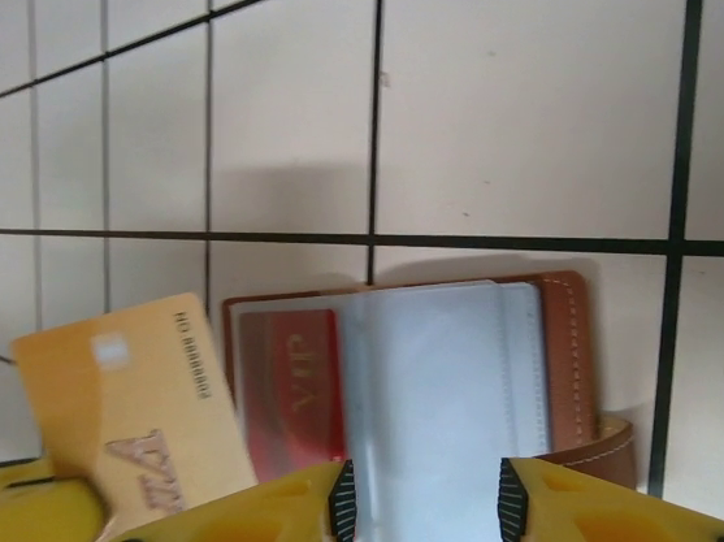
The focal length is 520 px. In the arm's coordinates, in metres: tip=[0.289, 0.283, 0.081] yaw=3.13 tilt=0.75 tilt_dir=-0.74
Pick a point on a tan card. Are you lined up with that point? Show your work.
Tan card: pixel (125, 386)
Where the gripper would land if lowered straight down: (550, 420)
Gap right in the picture ≈ -0.093 m
Gap up in the picture ≈ 0.013 m
Picture right, in the arm's axes = (cos(yaw), sin(yaw)) = (cos(3.13), sin(3.13)) = (-1.000, 0.012)
Picture up, in the arm's axes = (-sin(yaw), cos(yaw)) = (-0.012, -1.000)
Move = gap right × picture right + gap up × picture up = -0.093 × (-1.000, 0.012) + 0.013 × (-0.012, -1.000) = (0.093, -0.014) m
New position = tip + move = (0.289, 0.283) + (0.093, -0.014) = (0.382, 0.269) m
Length of the move = √(0.093² + (-0.014)²) = 0.094 m
Lined up (within 0.02 m)? 0.094 ≥ 0.02, so no
